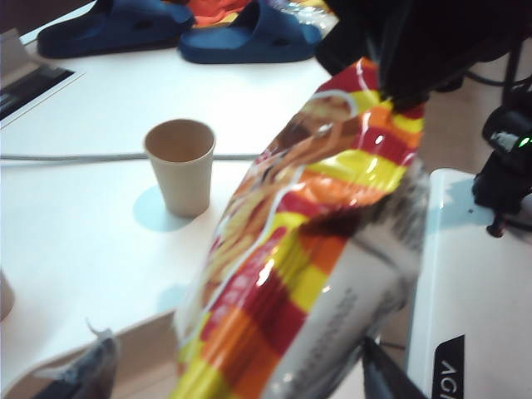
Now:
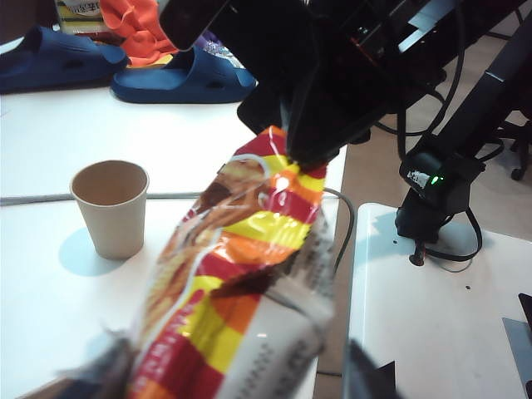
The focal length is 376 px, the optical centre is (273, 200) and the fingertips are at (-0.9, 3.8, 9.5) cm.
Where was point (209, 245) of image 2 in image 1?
[291, 183]
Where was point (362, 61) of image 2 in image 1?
out of view
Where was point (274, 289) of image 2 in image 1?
[362, 234]
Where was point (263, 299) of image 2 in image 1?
[349, 243]
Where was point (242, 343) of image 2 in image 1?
[327, 285]
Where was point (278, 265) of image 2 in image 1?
[368, 208]
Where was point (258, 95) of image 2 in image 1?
[339, 32]
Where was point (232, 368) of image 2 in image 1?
[316, 308]
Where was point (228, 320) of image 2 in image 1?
[313, 259]
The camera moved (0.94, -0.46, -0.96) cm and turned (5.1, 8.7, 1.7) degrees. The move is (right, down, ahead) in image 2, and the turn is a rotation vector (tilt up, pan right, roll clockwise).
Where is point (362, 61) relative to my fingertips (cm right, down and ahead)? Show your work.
In image 1: out of view, so can't triangulate
Depth by eye: about 19.3 cm
Right of the camera = (x - centre x) * depth / focal length = (362 - 273) * 19.3 / 376 = 4.6 cm
Down from the camera = (y - centre y) * depth / focal length = (61 - 200) * 19.3 / 376 = -7.1 cm
Offset = (right, down, depth) - fingertips = (4.6, -7.1, 19.3) - (-0.9, 3.8, 9.5) = (5.5, -10.9, 9.8) cm
If I closed now, would that point be between the fingertips? no
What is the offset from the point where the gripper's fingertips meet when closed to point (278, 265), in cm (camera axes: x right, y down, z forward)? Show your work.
In image 1: (368, 208)
Lens distortion: small
Corrected for the turn = (368, 208) rotated by (-5.1, -8.7, -1.7) degrees = (310, 239)
Disparity in x = 310 - 278 = 32 px
Pixels from centre = 310 - 273 = 37 px
Depth = (focal length * move right - pixels from centre * move ahead) / disparity = (376 * 0.94 - 37 * (-0.96)) / 32 = (353.44 - (-35.52)) / 32 = 388.96 / 32 = 12.2 cm
Right of the camera = (x - centre x) * depth / focal length = (278 - 273) * 12.2 / 376 = 0.2 cm
Down from the camera = (y - centre y) * depth / focal length = (265 - 200) * 12.2 / 376 = 2.1 cm
Offset = (right, down, depth) - fingertips = (0.2, 2.1, 12.2) - (-0.9, 3.8, 9.5) = (1.1, -1.7, 2.7) cm
If I closed now, would that point be between the fingertips? no
